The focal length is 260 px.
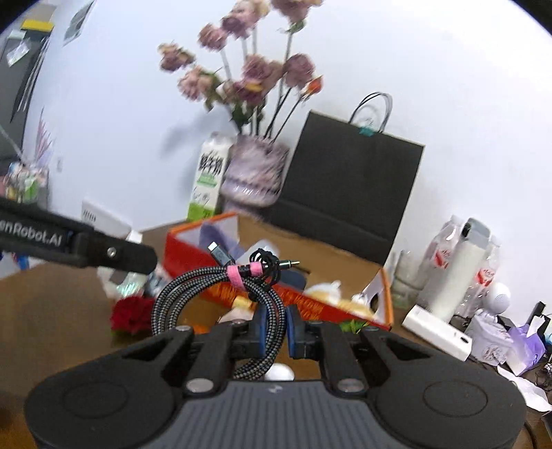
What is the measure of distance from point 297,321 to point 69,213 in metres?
1.523

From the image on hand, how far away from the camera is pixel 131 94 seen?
75.2cm

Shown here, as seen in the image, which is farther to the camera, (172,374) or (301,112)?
(301,112)

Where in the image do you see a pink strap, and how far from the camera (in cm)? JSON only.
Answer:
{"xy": [234, 273], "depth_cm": 14.0}

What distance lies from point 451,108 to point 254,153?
1.626 feet

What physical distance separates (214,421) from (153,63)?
1069mm

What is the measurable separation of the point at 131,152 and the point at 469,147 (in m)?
1.073

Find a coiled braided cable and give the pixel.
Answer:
(220, 289)

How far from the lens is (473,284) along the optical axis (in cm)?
47.6

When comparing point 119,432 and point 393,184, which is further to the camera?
point 393,184

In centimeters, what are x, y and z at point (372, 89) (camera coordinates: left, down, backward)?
(-23.0, -38.5, -50.4)

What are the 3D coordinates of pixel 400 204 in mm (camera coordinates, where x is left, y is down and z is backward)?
(-235, -84, -444)

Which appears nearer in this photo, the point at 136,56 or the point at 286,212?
the point at 286,212

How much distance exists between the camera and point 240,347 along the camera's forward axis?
9.0 cm

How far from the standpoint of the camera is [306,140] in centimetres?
49.4

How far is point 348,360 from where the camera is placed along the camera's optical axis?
6.8cm

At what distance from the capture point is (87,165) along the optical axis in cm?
92.3

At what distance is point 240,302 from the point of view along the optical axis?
0.318 metres

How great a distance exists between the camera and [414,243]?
22.21 inches
